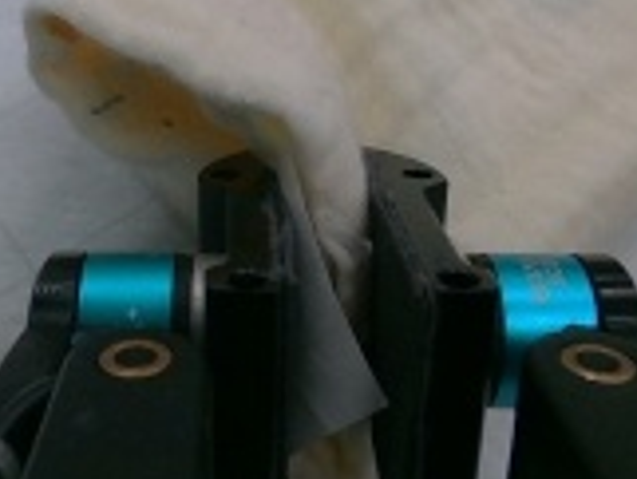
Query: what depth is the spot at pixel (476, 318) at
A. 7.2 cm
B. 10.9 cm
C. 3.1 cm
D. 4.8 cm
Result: A
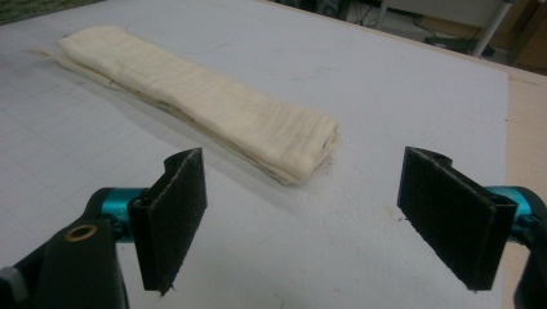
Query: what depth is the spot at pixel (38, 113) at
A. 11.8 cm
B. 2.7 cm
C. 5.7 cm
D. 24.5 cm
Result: D
